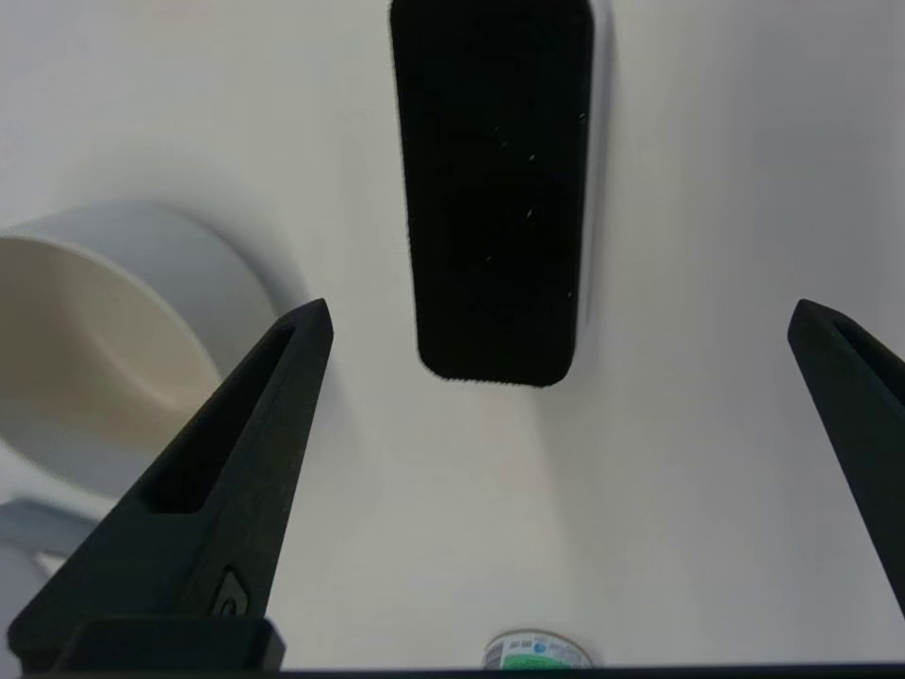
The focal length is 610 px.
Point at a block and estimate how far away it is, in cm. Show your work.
Location: (495, 188)
Endpoints: (405, 193), (585, 193)
Apparent size = 585 - 405 = 180 px
Physical size: about 6.4 cm
Distance from the camera = focal length * physical size / apparent size = 610 * 6.4 / 180 = 21.7 cm
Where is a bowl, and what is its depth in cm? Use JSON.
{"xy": [71, 350], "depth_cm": 26.1}
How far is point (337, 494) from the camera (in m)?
0.33
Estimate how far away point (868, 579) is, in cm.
29.7
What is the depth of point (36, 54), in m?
0.24
